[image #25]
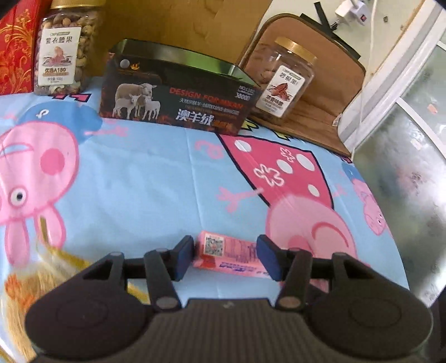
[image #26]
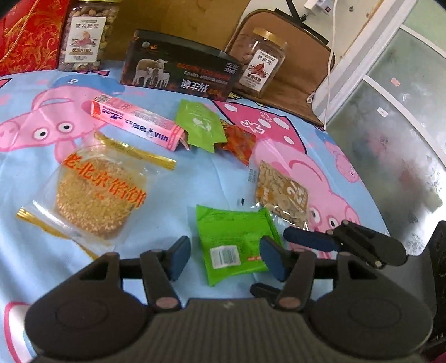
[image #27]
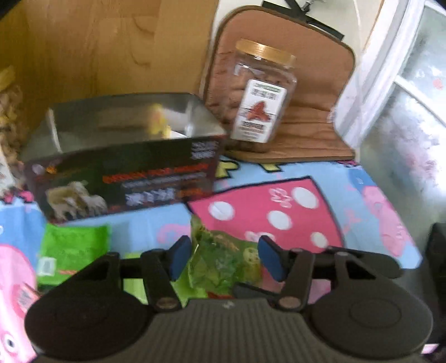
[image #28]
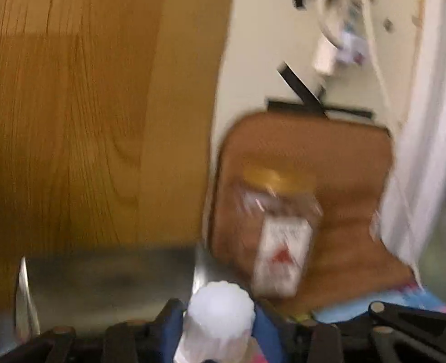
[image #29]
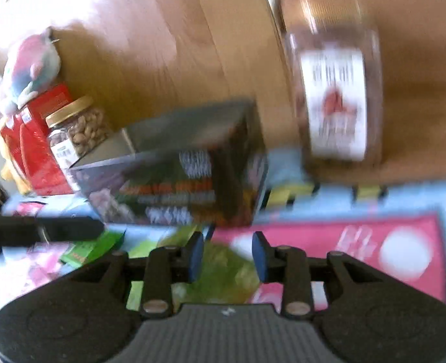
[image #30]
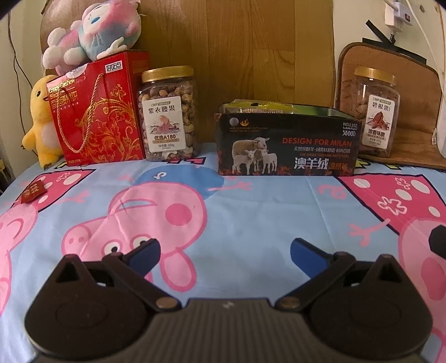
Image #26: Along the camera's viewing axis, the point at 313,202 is 286 mm out.
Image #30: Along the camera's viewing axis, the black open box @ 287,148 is 251 mm out.
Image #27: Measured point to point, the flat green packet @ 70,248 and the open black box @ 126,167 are 89 mm apart.
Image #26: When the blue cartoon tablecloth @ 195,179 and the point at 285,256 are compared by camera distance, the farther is the blue cartoon tablecloth @ 195,179.
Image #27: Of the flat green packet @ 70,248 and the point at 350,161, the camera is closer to the flat green packet @ 70,248.
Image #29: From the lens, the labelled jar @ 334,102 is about 206 mm away.
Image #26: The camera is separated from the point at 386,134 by 474 mm.
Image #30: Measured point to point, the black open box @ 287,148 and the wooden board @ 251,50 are 247 mm apart.
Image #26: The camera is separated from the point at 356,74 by 521 mm.
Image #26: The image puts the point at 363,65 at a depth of 491 mm.
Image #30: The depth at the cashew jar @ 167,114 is 290 mm.
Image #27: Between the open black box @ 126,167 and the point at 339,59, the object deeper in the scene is the point at 339,59.
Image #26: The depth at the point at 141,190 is 142 mm.
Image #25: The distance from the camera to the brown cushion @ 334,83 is 455 mm.
